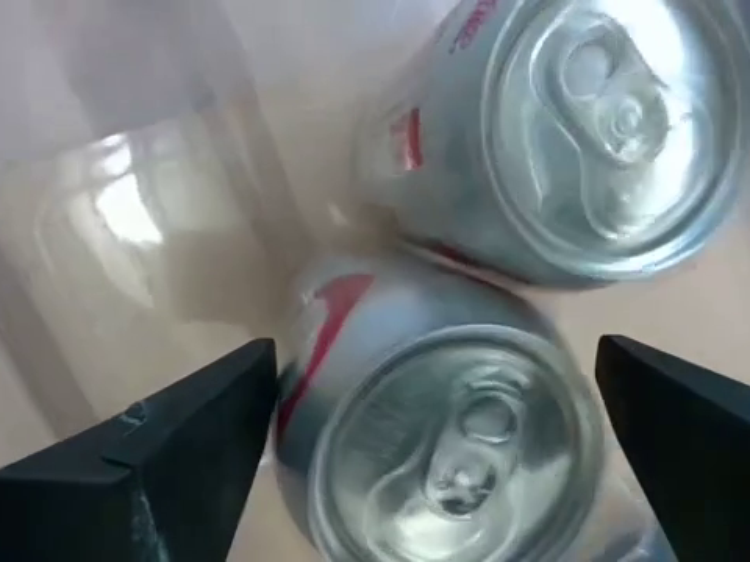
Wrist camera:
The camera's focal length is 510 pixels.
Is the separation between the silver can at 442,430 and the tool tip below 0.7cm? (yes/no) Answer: No
